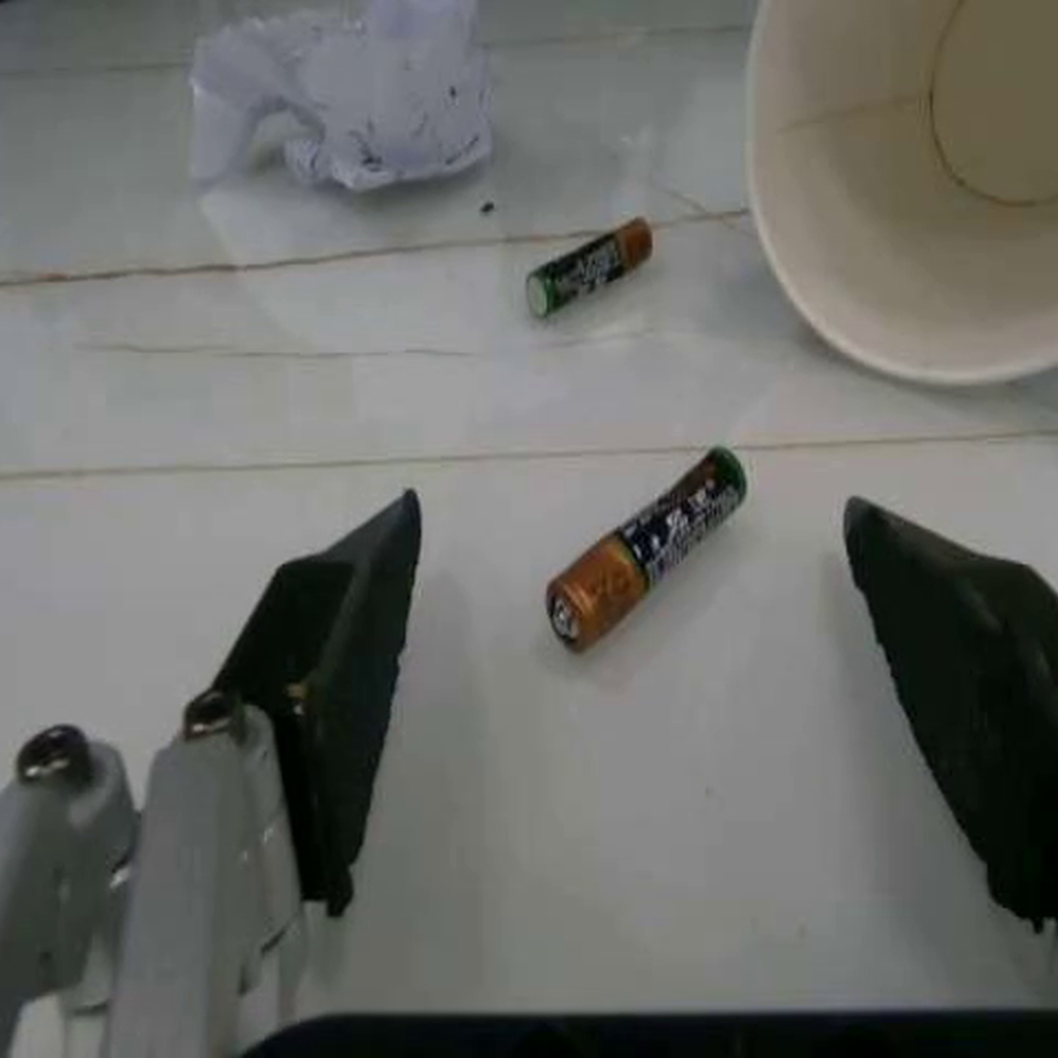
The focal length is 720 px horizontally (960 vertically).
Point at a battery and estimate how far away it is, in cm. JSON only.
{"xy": [646, 549], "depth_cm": 12.7}
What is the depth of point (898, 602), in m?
0.12
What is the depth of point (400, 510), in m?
0.13
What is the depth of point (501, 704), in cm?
11.6
